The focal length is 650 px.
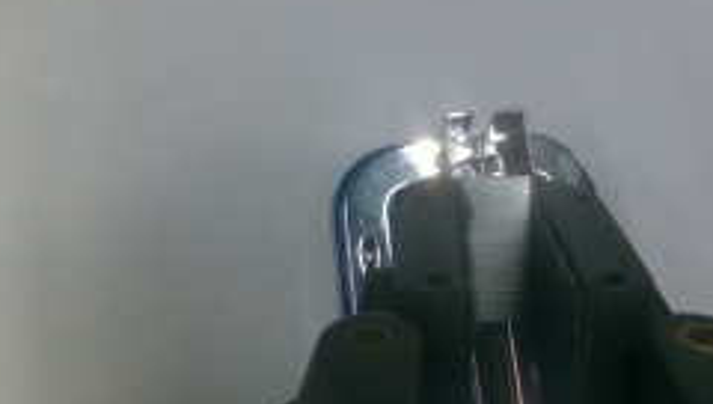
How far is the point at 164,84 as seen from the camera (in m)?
0.16

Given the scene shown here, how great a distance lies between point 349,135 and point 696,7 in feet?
0.32

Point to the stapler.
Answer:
(464,144)

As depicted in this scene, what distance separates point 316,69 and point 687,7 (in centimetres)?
9.7

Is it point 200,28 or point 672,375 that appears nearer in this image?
point 672,375

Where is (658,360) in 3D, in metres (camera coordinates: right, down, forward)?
(0.030, 0.016, 0.062)

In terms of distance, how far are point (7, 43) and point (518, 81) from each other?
0.396ft

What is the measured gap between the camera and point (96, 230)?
149mm

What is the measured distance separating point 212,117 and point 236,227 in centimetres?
2.7

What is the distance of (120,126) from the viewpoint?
0.508 feet

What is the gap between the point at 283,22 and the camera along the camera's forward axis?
16.0 centimetres

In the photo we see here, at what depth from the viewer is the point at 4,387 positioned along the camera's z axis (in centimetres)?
14.1

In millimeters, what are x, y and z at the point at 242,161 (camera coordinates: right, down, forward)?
(-25, -9, 151)

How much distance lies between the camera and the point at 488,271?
9.2cm

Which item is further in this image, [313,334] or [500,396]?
[313,334]

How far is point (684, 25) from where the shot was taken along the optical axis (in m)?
0.16

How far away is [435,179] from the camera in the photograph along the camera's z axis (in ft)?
0.34

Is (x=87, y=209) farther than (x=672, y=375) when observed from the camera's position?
Yes
